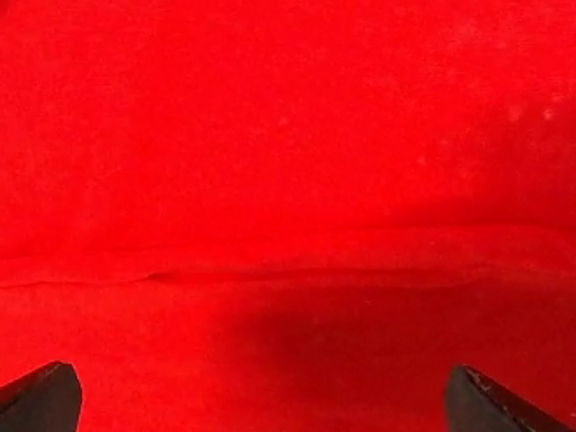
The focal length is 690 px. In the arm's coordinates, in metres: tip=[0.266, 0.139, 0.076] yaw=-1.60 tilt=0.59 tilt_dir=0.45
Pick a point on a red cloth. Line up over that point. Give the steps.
Red cloth: at (266, 151)
Spot straight below the gripper: (330, 291)
Gap right in the image: about -0.020 m
Gap up in the image: about 0.040 m
Image right, in the arm's axes = (cos(yaw), sin(yaw)) = (cos(-1.60), sin(-1.60)) = (-0.029, -1.000)
Image up, in the arm's axes = (-sin(yaw), cos(yaw)) = (1.000, -0.029)
Move = gap right * image right + gap up * image up = -0.020 * (-0.029, -1.000) + 0.040 * (1.000, -0.029) = (0.041, 0.019) m
Goal = tip + move = (0.266, 0.139) + (0.041, 0.019) = (0.307, 0.158) m
Distance to move = sqrt(0.041^2 + 0.019^2) = 0.045 m
Lined up already (within 0.02 m)? 0.045 >= 0.02, so no
